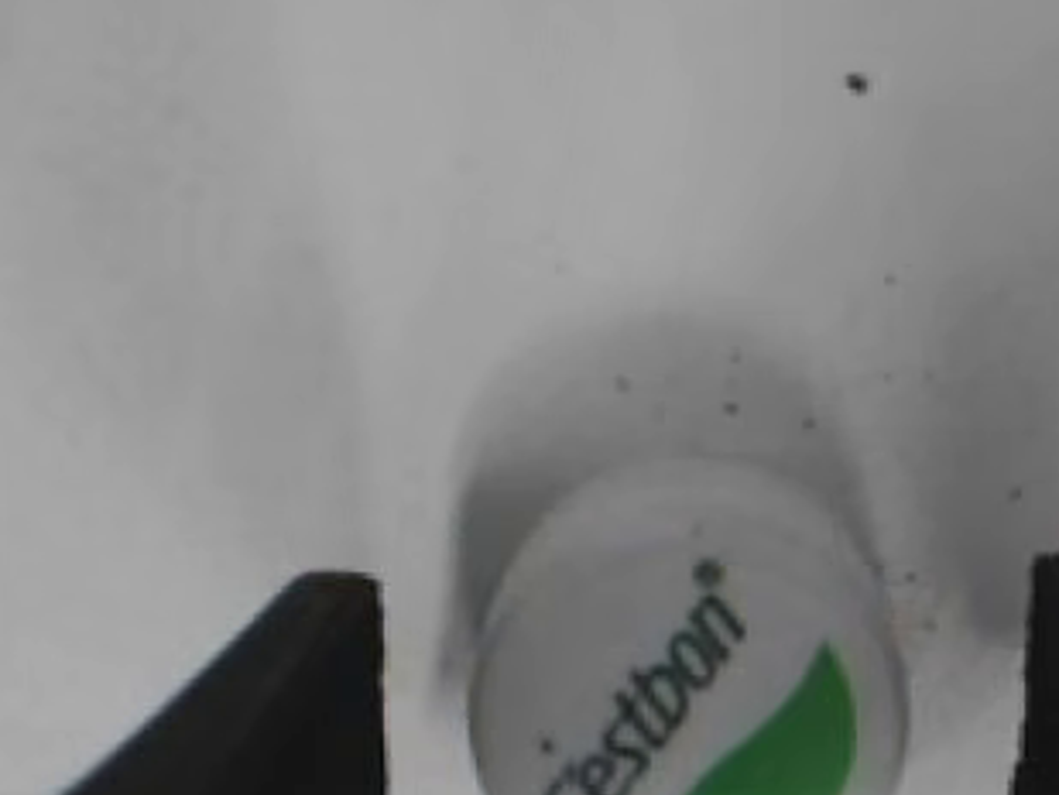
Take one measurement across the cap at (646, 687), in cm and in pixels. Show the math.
Physical size ≈ 2.9 cm
Opposite edges: (471, 687), (906, 687)
Apparent size = 906 − 471 = 435 px
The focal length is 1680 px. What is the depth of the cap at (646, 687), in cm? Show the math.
Depth = focal length × physical size / apparent size = 1680 × 2.9 / 435 = 11.2 cm
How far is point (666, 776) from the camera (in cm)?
11.3
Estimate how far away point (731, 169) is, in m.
0.11
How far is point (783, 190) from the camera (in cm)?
11.2
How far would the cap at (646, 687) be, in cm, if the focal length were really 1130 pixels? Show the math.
Depth = focal length × physical size / apparent size = 1130 × 2.9 / 435 = 7.5 cm
